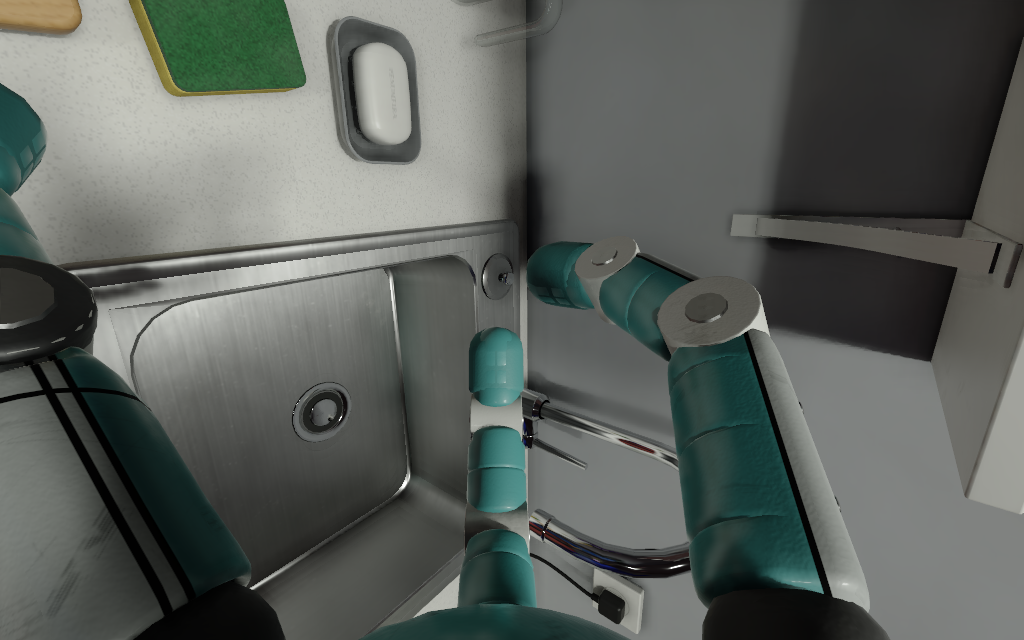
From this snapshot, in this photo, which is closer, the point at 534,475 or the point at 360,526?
the point at 360,526

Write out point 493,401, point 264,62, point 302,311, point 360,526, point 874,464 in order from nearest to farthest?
point 493,401 < point 264,62 < point 874,464 < point 302,311 < point 360,526

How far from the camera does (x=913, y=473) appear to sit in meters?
0.444

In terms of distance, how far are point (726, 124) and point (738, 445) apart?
1.696 ft

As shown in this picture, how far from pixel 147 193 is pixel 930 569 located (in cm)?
79.3

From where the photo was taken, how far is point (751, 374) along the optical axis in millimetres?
66

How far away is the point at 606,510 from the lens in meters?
0.708

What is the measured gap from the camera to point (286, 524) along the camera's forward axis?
2.078 feet

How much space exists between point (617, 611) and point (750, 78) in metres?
0.751

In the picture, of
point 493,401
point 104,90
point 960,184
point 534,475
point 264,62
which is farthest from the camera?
point 534,475

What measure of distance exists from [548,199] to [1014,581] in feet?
2.094

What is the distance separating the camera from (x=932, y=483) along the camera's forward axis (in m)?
0.436

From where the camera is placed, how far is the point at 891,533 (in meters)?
0.468

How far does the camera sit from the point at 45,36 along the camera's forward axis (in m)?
0.269

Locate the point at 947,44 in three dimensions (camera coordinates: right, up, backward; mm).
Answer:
(360, 227, -362)

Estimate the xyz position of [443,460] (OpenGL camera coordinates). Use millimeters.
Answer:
(-116, -238, -743)

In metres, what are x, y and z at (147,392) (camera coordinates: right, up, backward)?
(-0.398, -0.079, -0.479)

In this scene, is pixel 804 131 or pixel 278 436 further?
pixel 278 436

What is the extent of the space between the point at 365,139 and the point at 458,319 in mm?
279

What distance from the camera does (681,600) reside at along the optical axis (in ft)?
2.157

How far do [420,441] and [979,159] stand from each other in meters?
0.764

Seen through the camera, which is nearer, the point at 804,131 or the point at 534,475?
the point at 804,131

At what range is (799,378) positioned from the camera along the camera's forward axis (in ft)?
1.602
